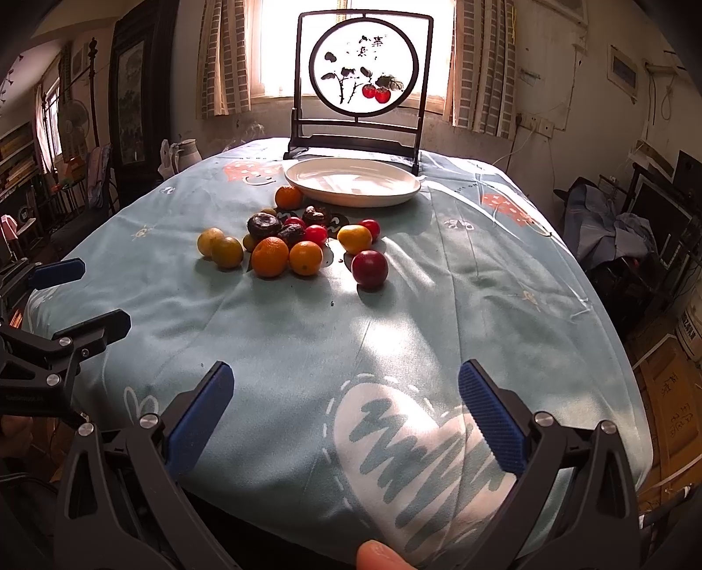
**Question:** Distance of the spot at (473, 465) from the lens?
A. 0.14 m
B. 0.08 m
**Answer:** A.

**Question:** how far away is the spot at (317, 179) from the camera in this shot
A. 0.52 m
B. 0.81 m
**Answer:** A.

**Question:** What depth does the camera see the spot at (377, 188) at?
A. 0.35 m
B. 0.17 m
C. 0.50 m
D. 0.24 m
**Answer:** C.

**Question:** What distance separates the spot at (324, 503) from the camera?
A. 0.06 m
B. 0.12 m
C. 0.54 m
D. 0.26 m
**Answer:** B.

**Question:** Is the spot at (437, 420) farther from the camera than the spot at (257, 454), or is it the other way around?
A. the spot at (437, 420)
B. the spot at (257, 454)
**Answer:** A.

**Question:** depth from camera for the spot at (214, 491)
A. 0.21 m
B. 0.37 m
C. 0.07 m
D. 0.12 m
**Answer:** D.

